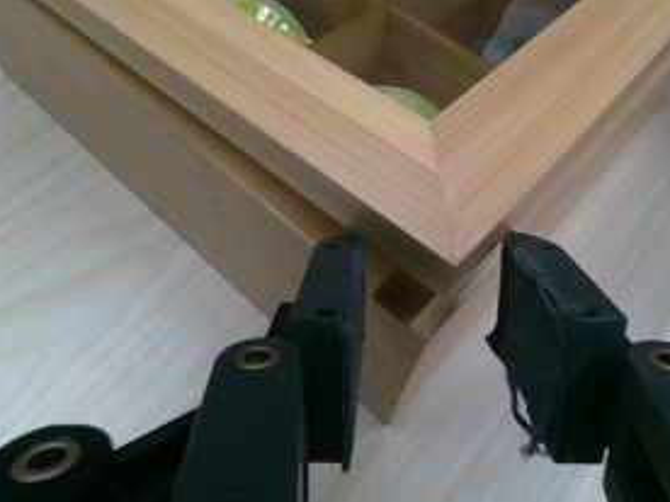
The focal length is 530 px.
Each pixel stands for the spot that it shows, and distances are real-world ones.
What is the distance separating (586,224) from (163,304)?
0.17 m

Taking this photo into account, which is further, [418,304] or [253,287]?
[253,287]

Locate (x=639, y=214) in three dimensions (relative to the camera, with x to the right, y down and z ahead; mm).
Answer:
(133, -16, 216)

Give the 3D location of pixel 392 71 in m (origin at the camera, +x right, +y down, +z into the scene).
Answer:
(0.020, -0.061, 0.177)

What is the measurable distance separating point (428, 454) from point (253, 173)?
4.19 inches

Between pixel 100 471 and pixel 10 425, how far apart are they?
136 mm

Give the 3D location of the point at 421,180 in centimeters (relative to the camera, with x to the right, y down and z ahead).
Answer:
(1.5, -1.2, 9.1)

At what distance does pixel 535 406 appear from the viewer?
3.21 inches

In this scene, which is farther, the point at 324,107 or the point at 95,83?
the point at 95,83

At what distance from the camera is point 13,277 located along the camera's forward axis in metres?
0.20

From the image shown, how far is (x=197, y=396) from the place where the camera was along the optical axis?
0.17 meters

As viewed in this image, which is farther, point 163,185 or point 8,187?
point 8,187

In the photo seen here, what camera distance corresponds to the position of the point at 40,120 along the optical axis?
0.774 ft

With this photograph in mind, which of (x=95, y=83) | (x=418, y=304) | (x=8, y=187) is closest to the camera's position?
(x=418, y=304)

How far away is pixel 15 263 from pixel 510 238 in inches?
7.06

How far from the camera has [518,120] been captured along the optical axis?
9.7 centimetres

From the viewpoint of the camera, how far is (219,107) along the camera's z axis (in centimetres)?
10.3

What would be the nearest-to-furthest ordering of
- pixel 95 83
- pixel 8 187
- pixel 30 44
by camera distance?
pixel 95 83 → pixel 30 44 → pixel 8 187

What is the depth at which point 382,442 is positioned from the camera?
168mm

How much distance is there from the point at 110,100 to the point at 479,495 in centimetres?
16.5

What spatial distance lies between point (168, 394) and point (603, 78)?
154mm

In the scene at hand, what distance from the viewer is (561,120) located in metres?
0.10

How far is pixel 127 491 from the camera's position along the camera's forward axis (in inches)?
2.59
